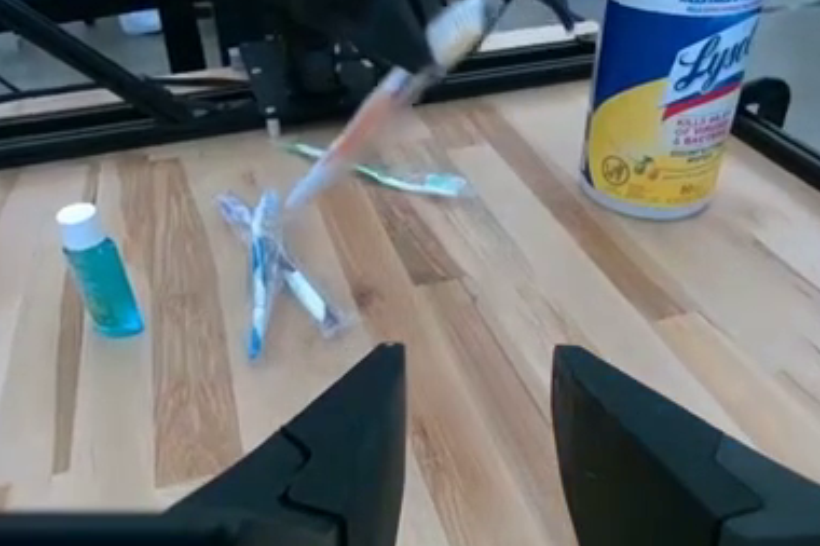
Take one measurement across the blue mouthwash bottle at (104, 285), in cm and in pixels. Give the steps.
True size ≈ 9.0 cm
Edge pixels: (74, 205), (123, 335)
Size in the image = sqrt((123 - 74)^2 + (335 - 205)^2) = 139 px
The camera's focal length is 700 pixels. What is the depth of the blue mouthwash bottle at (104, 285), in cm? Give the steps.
Distance = focal length * true size / size in the image = 700 * 9.0 / 139 = 45.3 cm
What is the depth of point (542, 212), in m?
0.566
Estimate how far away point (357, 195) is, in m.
0.595
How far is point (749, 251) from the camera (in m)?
0.516
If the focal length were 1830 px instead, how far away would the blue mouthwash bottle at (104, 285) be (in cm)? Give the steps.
Distance = focal length * true size / size in the image = 1830 * 9.0 / 139 = 118.5 cm
